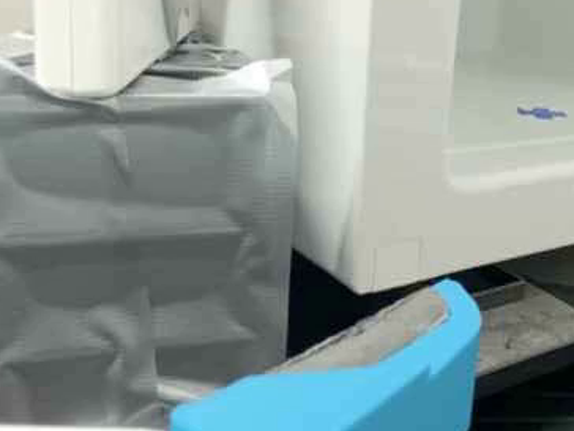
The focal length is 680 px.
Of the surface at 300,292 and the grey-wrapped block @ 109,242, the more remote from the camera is the surface at 300,292.
